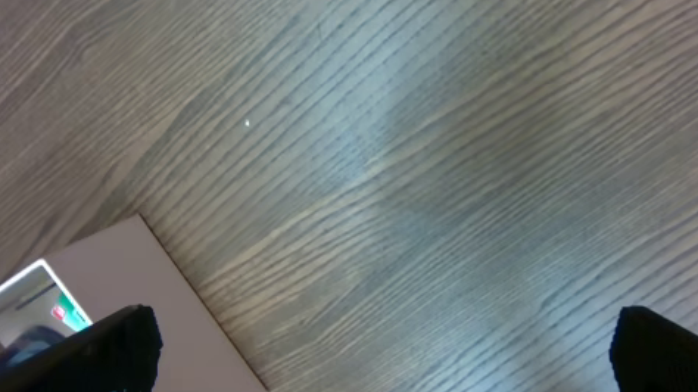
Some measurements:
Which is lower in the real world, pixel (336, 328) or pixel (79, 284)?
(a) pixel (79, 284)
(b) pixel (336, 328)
b
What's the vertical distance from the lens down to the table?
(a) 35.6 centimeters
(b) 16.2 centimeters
a
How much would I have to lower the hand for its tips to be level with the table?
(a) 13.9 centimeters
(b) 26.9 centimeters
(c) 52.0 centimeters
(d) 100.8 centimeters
b
